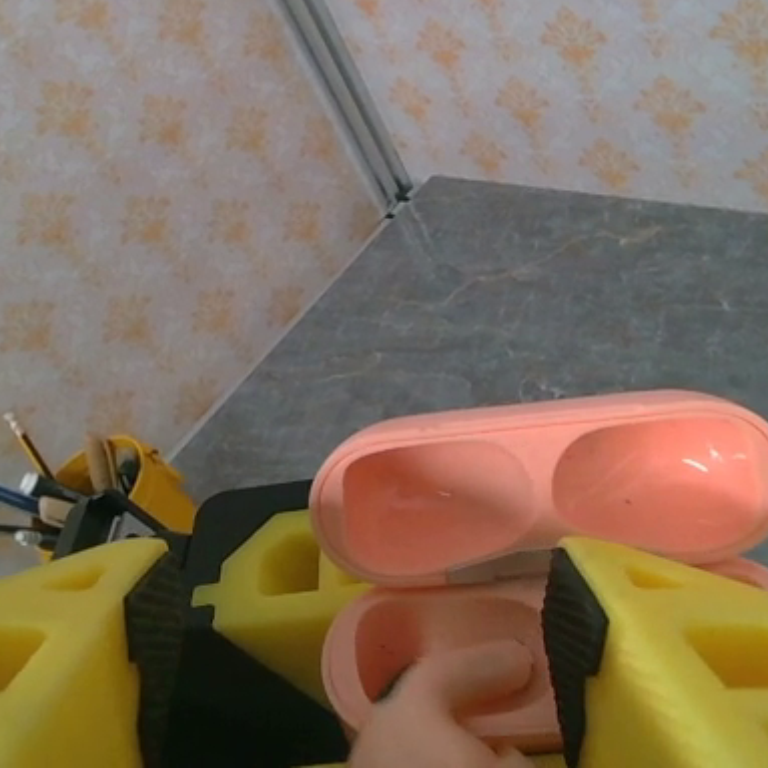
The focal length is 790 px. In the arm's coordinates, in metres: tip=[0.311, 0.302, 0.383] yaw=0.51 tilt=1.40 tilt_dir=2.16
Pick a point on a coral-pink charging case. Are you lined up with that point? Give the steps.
Coral-pink charging case: at (554, 498)
Where the gripper would land, going straight down: (412, 634)
Error right in the picture ≈ 0.023 m
Error up in the picture ≈ 0.009 m
Picture right, in the arm's axes = (cos(yaw), sin(yaw)) = (cos(0.51), sin(0.51)) = (0.873, 0.488)
Picture up, in the arm's axes = (-sin(yaw), cos(yaw)) = (-0.488, 0.873)
Move = error right * picture right + error up * picture up = 0.023 * (0.873, 0.488) + 0.009 * (-0.488, 0.873) = (0.016, 0.019) m
New position = tip + move = (0.311, 0.302) + (0.016, 0.019) = (0.327, 0.321) m
Distance to move = sqrt(0.016^2 + 0.019^2) = 0.025 m
Lined up (within 0.02 m)? 0.025 >= 0.02, so no
